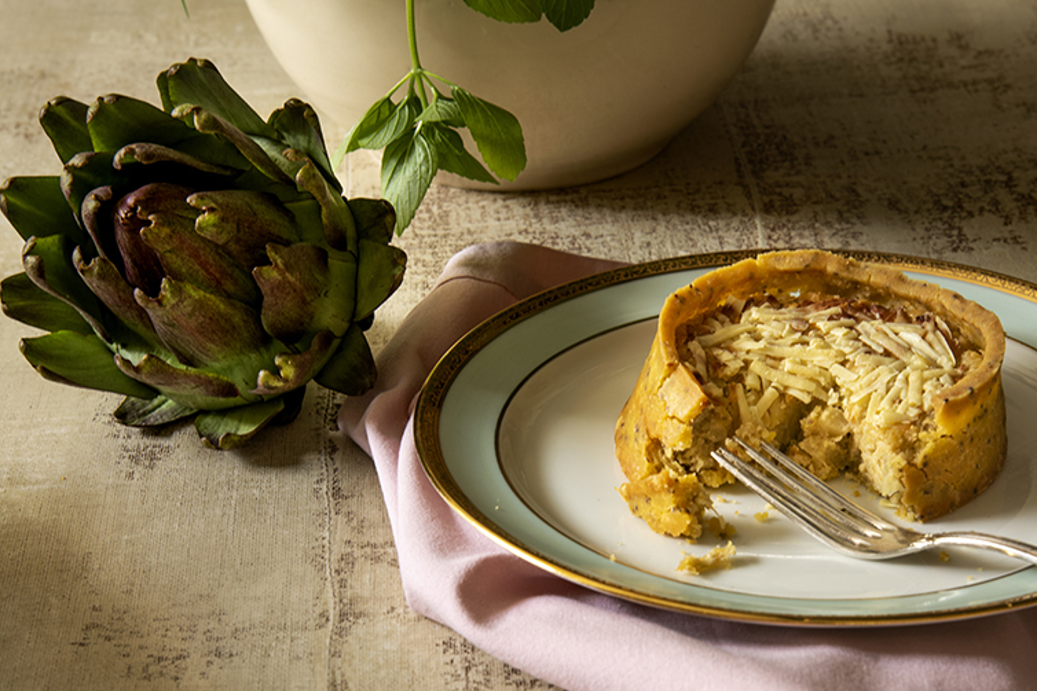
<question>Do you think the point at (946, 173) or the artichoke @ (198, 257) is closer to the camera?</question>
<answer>artichoke @ (198, 257)</answer>
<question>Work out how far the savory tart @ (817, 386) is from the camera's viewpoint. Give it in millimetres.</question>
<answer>577</answer>
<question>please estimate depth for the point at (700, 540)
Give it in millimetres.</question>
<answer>558</answer>
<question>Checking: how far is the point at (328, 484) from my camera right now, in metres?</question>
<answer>0.600</answer>
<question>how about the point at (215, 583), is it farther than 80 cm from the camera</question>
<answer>No.</answer>
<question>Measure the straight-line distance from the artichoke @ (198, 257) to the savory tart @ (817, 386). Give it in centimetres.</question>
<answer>19.0</answer>
